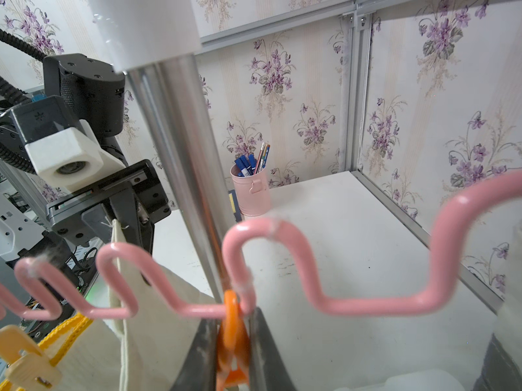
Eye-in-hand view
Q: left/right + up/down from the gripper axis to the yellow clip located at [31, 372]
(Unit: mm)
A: 138 mm left and 82 mm down
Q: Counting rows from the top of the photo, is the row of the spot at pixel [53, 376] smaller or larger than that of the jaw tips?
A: larger
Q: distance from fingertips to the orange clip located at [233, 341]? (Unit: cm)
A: 2.3 cm
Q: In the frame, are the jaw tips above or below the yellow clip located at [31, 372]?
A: above
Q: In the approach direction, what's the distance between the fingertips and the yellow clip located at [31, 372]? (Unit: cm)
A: 2.0 cm
